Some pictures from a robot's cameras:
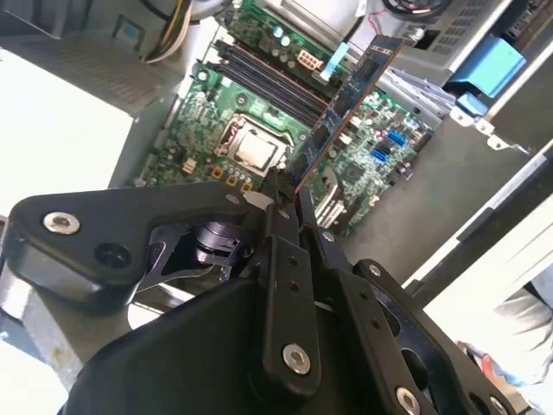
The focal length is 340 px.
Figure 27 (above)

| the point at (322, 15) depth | 326 mm |
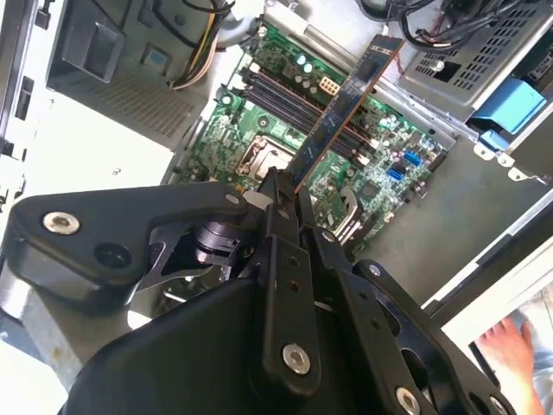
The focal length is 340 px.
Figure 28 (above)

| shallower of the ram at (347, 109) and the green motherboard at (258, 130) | the ram |
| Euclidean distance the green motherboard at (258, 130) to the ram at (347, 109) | 231 mm |
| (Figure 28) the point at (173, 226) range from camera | 88 mm |
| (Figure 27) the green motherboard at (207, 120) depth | 358 mm |
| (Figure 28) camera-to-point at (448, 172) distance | 370 mm |
